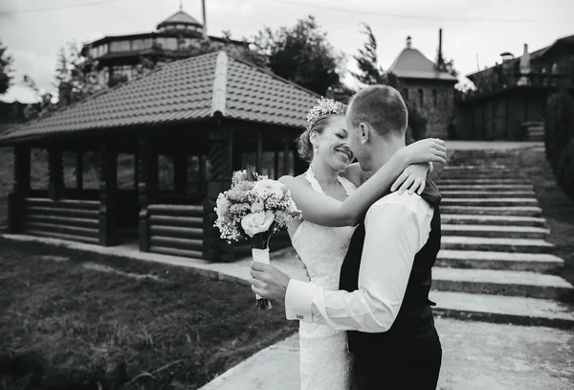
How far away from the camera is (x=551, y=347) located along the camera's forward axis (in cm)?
447

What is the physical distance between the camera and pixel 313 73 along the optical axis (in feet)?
68.4

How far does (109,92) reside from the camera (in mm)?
13945

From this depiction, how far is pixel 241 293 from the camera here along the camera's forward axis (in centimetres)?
714

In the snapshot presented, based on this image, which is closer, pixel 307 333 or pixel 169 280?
pixel 307 333

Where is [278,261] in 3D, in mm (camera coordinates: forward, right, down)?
(9250, -162, 1318)

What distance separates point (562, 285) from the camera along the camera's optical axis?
19.7 ft

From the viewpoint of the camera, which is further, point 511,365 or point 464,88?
point 464,88

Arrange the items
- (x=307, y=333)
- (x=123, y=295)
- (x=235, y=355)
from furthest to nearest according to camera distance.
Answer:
(x=123, y=295) > (x=235, y=355) > (x=307, y=333)

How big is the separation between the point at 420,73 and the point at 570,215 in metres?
20.9

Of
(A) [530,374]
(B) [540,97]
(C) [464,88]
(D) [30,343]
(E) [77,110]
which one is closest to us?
(A) [530,374]

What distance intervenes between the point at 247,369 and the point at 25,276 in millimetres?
7058

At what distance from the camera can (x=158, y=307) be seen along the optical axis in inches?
266

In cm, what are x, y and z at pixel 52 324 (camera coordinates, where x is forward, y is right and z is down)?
(653, -331, 182)

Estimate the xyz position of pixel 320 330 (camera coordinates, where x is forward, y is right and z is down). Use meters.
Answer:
(2.25, 0.16, 0.66)

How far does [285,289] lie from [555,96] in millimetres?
12598

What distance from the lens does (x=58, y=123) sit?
13.0 metres

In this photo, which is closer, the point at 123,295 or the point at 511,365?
the point at 511,365

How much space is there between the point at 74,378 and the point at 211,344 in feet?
5.07

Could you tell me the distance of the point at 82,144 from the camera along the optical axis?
1358cm

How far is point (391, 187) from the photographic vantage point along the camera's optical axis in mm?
1754

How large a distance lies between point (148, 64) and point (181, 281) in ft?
55.7

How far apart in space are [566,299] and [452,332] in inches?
78.3
